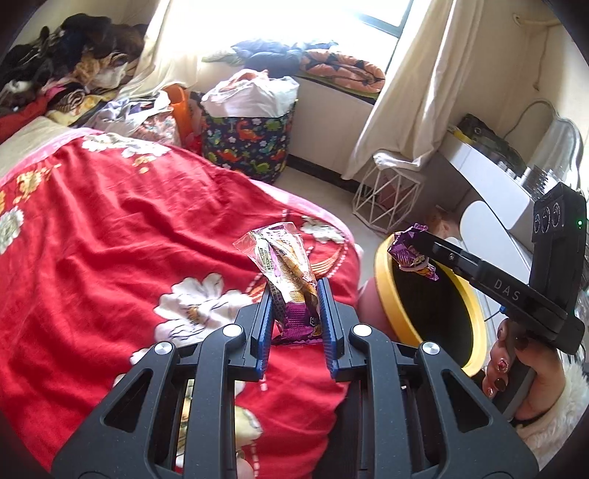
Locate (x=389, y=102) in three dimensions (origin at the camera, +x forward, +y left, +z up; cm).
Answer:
(100.1, -51.5, 71.6)

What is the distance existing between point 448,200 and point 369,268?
837 mm

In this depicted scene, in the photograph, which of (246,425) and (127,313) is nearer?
(246,425)

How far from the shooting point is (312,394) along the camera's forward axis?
168mm

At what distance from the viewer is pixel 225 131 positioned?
3.380ft

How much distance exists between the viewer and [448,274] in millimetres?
371

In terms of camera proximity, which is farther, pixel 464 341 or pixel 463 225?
pixel 463 225

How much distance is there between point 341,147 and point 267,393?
4.797ft

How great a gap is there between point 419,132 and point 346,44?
2.627 feet

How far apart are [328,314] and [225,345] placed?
0.043m

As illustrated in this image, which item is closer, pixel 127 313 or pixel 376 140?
pixel 127 313

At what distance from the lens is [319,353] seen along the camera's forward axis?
0.709 ft

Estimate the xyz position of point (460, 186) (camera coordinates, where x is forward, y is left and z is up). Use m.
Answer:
(1.218, -1.136, 0.331)

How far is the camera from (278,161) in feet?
4.081

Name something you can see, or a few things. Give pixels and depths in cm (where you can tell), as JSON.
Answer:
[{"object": "yellow-rimmed bin", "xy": [383, 295], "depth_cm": 24.6}, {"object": "red flowered blanket", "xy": [129, 228], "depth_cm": 22.5}, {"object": "white desk", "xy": [489, 173]}, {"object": "crumpled purple wrapper", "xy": [410, 254], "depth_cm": 17.2}]

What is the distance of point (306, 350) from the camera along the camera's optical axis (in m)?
0.210

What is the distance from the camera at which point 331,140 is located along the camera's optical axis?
1378mm

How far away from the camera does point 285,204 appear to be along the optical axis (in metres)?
0.349
